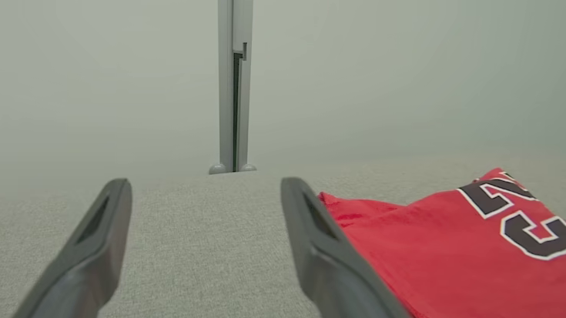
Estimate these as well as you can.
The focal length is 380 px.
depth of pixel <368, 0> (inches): 31.4
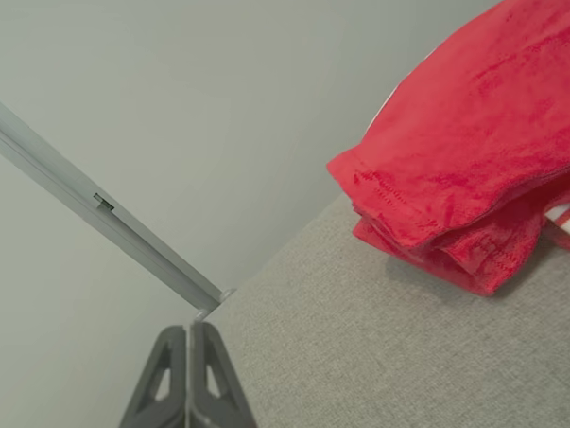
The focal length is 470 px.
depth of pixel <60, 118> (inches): 25.4
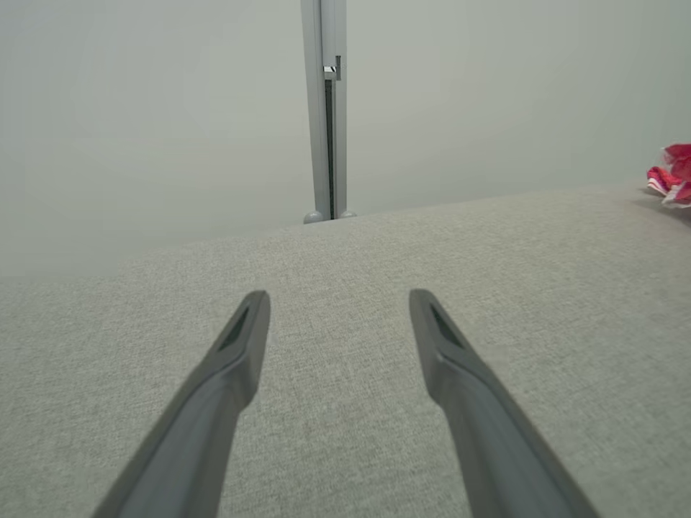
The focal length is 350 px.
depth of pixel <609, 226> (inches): 12.9
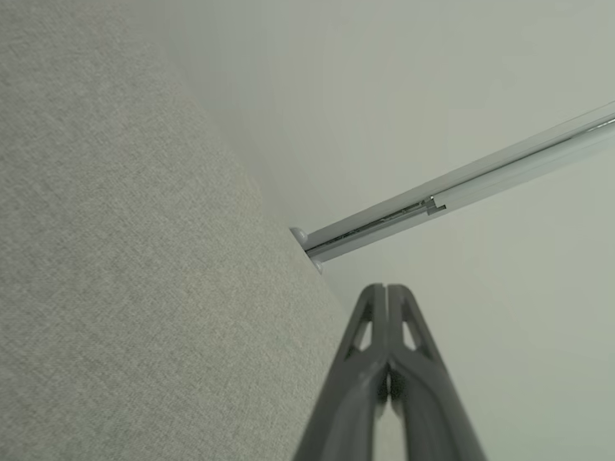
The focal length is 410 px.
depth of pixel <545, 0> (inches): 22.0
